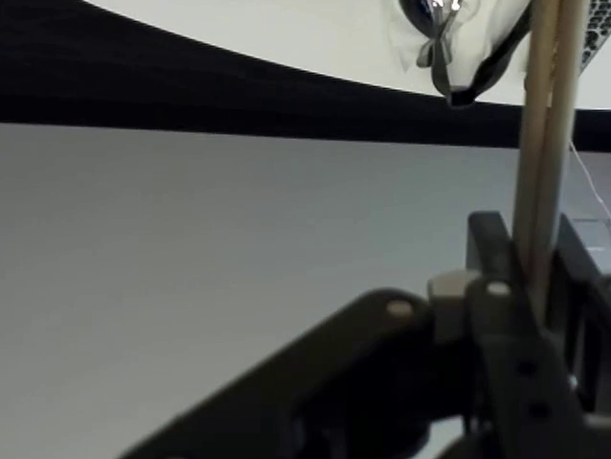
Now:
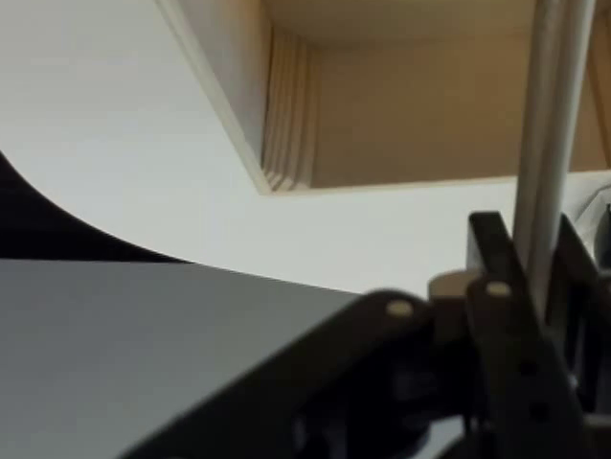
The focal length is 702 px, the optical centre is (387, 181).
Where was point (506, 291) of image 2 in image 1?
on the gripper
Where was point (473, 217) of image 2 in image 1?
on the gripper
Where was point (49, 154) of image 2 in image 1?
out of view
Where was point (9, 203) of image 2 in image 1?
out of view
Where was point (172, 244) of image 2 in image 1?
out of view
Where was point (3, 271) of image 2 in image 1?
out of view
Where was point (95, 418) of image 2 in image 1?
out of view
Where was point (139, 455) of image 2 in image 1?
on the gripper
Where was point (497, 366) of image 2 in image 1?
on the gripper
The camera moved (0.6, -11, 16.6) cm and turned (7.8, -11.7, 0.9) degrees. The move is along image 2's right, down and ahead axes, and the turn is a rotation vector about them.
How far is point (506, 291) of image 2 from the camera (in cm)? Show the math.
Same point in image 1: it moves with the camera, so can't triangulate
Depth ≈ 12.7 cm
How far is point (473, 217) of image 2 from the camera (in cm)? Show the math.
Same point in image 1: it moves with the camera, so can't triangulate
Depth ≈ 16.4 cm
